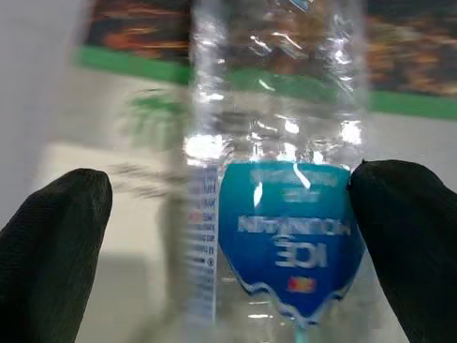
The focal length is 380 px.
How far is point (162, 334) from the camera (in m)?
0.10
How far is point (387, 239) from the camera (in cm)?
8.0
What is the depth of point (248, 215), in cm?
9.2
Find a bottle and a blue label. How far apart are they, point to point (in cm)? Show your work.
Bottle: pixel (276, 305), depth ≈ 8.9 cm
Blue label: pixel (291, 243), depth ≈ 8.9 cm
Gap across the image ≈ 1.5 cm
Depth gap = 8.9 - 8.9 = 0.0 cm
Straight-line distance = sqrt(gap across the image^2 + depth gap^2) = sqrt(1.5^2 + 0.0^2) = 1.5 cm
